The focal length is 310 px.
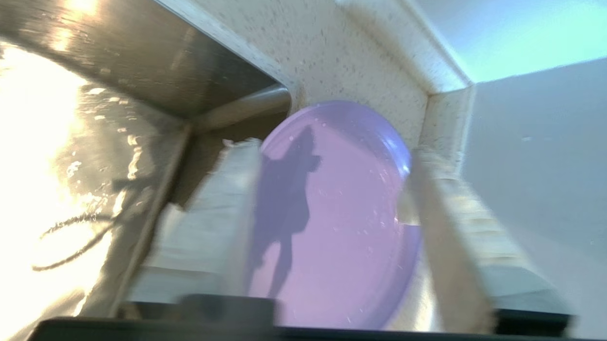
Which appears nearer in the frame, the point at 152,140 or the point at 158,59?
the point at 158,59

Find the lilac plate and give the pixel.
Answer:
(332,227)

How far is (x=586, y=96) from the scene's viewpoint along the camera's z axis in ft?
0.963

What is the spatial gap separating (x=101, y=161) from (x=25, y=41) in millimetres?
137

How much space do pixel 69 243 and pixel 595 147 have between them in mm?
534

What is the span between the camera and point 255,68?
10.56 inches

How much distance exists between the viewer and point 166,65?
11.82 inches

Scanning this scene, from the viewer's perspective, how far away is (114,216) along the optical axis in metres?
0.370

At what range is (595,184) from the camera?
0.879 feet

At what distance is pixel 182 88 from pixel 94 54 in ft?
0.287

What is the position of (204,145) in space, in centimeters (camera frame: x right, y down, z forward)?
(-12.2, -3.1, 38.3)

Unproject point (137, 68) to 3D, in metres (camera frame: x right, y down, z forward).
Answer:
(-0.169, -0.104, 0.317)

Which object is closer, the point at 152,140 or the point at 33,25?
the point at 33,25

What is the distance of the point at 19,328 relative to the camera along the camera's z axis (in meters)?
0.315

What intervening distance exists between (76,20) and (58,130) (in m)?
0.134

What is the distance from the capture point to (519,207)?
11.99 inches

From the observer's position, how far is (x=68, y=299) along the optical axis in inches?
13.39
